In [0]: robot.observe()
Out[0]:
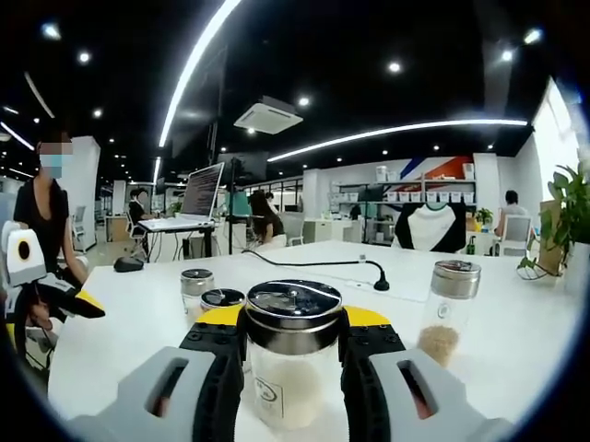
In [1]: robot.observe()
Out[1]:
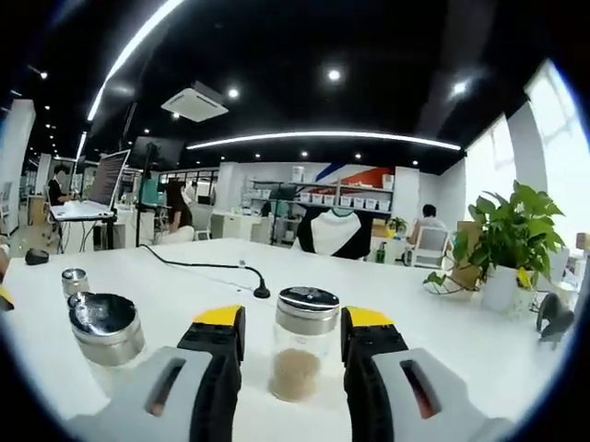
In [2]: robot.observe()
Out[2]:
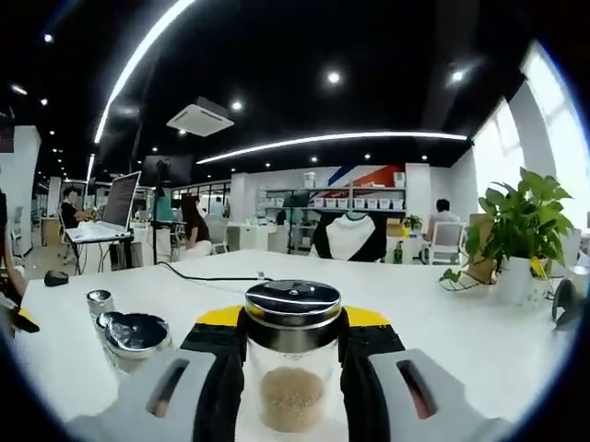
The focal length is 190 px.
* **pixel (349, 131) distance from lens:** 3.67 metres.
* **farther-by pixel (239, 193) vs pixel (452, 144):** 2.18 metres.
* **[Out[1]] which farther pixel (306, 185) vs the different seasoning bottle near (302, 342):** Pixel (306, 185).
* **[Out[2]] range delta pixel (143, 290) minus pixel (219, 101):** -2.26 metres.
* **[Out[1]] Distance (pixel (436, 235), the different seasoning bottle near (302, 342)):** 2.39 metres.
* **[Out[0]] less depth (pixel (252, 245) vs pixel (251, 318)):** Pixel (251, 318).
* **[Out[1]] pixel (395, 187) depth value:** 4.42 metres.
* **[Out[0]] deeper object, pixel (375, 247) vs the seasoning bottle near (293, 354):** Pixel (375, 247).
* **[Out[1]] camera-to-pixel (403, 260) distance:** 2.34 metres.
